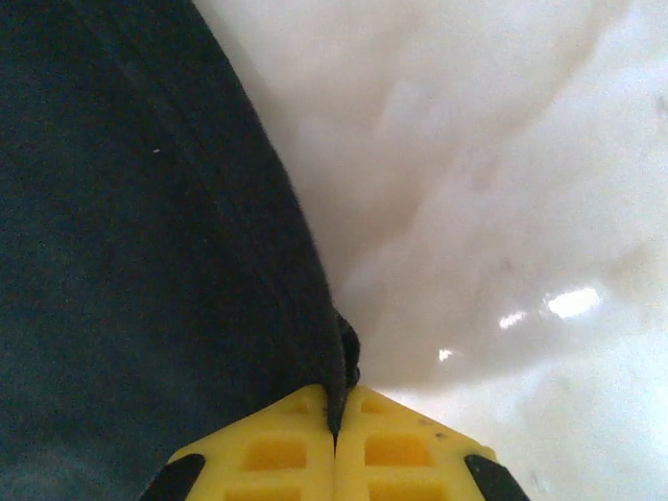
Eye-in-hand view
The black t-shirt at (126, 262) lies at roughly 10 cm from the camera.
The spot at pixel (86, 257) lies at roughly 10 cm from the camera.
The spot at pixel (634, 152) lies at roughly 8 cm from the camera.
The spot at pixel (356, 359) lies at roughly 10 cm from the camera.
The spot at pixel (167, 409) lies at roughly 11 cm from the camera.
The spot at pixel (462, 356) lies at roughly 9 cm from the camera.
